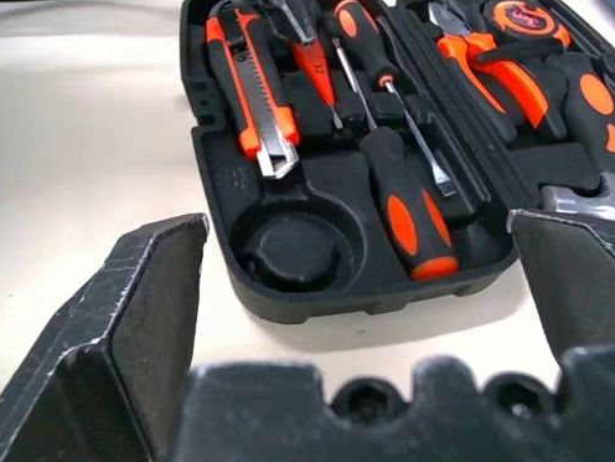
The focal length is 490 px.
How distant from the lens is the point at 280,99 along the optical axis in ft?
0.872

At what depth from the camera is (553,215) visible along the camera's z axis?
0.276 feet

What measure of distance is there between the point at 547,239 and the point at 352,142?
196 millimetres

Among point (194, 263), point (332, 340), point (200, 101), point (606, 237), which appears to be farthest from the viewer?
point (200, 101)

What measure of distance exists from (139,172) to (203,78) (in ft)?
0.208

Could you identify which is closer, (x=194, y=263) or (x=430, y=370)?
(x=430, y=370)

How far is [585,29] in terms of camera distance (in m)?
0.345

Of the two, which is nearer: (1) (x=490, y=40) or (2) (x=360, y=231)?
(2) (x=360, y=231)

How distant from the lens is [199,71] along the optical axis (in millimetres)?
287

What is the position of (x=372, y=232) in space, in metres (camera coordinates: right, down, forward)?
(0.030, 0.001, 0.226)

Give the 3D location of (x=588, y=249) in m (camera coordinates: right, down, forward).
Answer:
(0.043, 0.003, 0.072)

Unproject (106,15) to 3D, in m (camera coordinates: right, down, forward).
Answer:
(-0.141, -0.151, 0.340)

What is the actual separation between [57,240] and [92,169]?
46mm

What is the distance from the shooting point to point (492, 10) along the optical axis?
35.1 cm

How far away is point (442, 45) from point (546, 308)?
0.896 feet

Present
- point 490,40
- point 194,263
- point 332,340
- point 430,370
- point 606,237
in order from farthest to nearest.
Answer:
point 490,40
point 332,340
point 194,263
point 606,237
point 430,370

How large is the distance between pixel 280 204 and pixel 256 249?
0.027 metres

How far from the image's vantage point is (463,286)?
21.9 centimetres

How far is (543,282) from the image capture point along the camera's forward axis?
3.48 inches

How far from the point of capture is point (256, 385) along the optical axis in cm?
4.8

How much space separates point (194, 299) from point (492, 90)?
0.898 feet

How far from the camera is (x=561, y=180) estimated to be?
0.257 meters

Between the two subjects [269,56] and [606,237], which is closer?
[606,237]
